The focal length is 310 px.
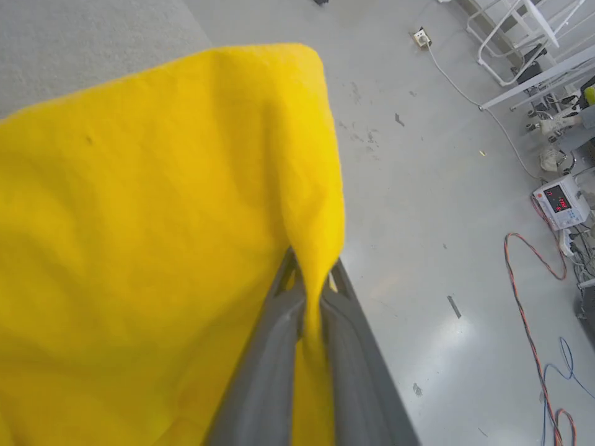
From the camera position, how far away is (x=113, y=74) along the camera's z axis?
20.5cm

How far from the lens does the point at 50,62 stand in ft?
0.59

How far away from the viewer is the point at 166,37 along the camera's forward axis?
0.26m

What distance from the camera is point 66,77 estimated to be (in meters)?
0.18

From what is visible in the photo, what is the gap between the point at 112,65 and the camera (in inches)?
8.17

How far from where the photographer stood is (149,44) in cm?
23.8

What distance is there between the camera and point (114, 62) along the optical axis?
0.688ft

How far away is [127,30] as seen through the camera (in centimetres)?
23.1
